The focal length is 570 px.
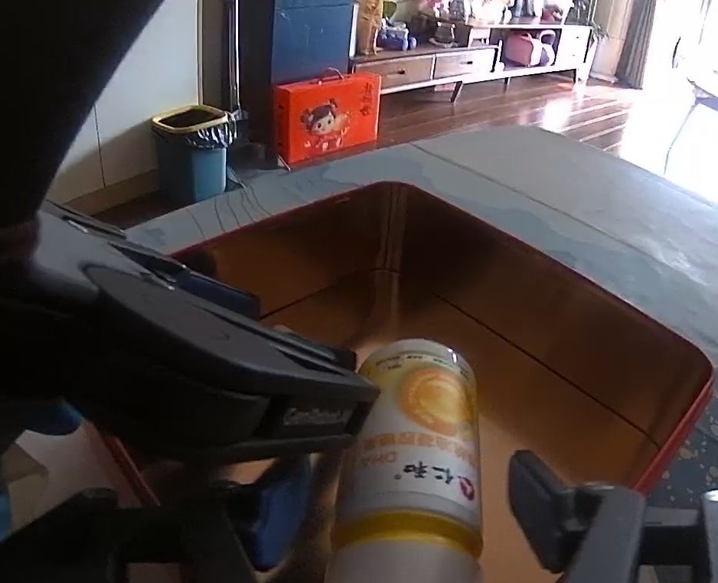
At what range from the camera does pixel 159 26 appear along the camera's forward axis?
5.535 ft

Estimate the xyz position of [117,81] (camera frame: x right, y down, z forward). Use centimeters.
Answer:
(-80.5, -69.6, 168.1)

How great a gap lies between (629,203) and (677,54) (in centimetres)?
458.3

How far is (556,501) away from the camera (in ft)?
0.31

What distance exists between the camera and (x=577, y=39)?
3.69 meters

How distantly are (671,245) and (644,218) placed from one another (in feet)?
0.14

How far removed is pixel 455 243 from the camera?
275 millimetres

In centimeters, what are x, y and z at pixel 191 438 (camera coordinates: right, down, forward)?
(-3.1, 2.6, 9.9)

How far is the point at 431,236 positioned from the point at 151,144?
185.0 cm

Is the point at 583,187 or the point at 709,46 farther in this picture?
the point at 709,46

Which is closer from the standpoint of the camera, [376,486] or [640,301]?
[376,486]

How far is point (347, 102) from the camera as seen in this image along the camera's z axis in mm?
2267

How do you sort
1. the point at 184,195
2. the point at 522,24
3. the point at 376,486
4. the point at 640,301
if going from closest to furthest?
1. the point at 376,486
2. the point at 640,301
3. the point at 184,195
4. the point at 522,24

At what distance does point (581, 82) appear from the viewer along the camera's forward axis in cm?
397.7

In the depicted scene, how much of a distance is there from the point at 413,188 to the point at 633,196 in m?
0.28

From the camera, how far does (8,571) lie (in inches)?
2.35

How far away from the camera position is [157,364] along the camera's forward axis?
94mm
